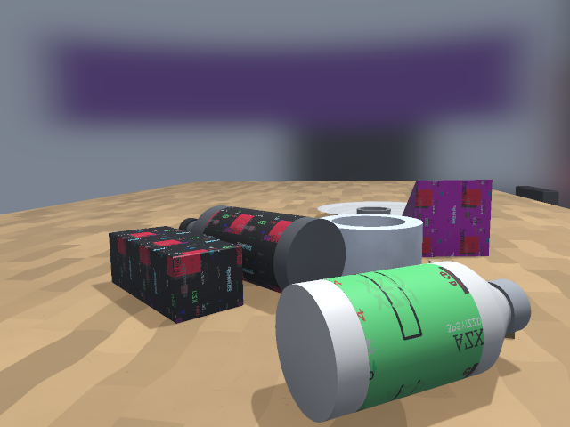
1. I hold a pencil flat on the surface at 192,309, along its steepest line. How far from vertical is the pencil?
about 0°
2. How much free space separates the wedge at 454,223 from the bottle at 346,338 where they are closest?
about 23.3 cm
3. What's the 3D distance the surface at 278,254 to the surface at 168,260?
about 8.1 cm
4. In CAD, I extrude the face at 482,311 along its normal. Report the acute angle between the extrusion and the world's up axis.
about 64°
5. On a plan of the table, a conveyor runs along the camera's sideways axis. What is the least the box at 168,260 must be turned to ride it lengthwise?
about 51°
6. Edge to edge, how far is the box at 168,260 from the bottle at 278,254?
about 1.2 cm
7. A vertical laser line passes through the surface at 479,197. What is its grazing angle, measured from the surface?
about 0°
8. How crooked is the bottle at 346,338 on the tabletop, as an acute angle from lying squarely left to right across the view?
about 25°
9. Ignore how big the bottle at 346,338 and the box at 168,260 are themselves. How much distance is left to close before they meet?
about 10.9 cm
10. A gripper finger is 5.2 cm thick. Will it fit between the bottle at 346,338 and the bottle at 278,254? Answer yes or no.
yes
